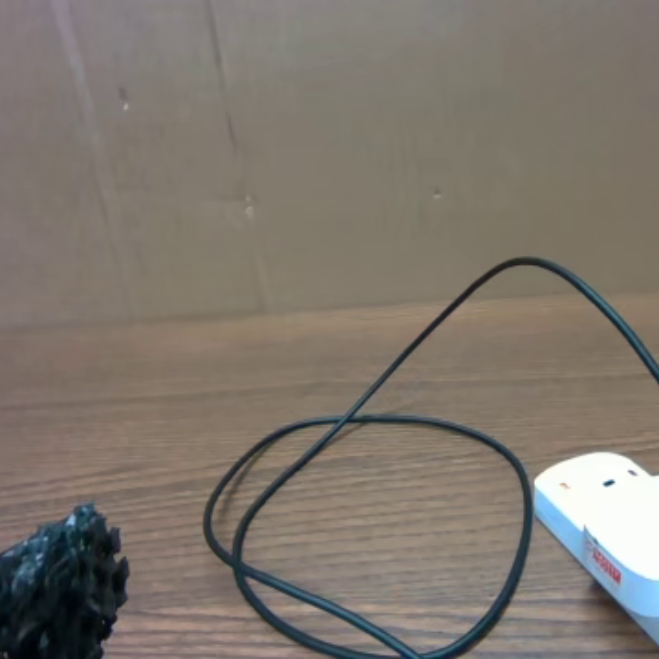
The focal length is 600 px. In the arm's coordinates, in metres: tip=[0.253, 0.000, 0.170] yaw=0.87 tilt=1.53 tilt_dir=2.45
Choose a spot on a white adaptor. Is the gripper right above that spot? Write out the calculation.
White adaptor: at (610, 511)
Where the gripper would land: below the image
Offset right in the image ≈ 0.078 m
Offset up in the image ≈ 0.135 m
Image right, in the arm's axes = (cos(yaw), sin(yaw)) = (cos(0.87), sin(0.87)) = (0.645, 0.764)
Image up, in the arm's axes = (-sin(yaw), cos(yaw)) = (-0.764, 0.645)
Move = offset right × image right + offset up × image up = 0.078 × (0.645, 0.764) + 0.135 × (-0.764, 0.645) = (-0.053, 0.147) m
Goal = tip + move = (0.253, 0.000) + (-0.053, 0.147) = (0.200, 0.147) m
Length of the move = √((-0.053)² + 0.147²) = 0.156 m
Lined up (within 0.02 m)? 0.156 ≥ 0.02, so no
